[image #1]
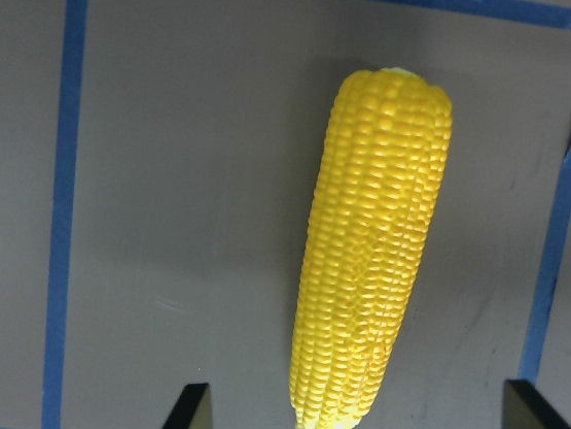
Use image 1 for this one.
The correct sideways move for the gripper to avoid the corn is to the left.
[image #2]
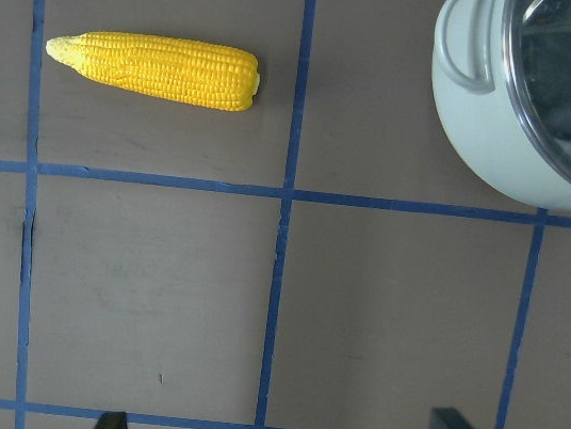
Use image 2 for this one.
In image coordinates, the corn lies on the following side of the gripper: left.
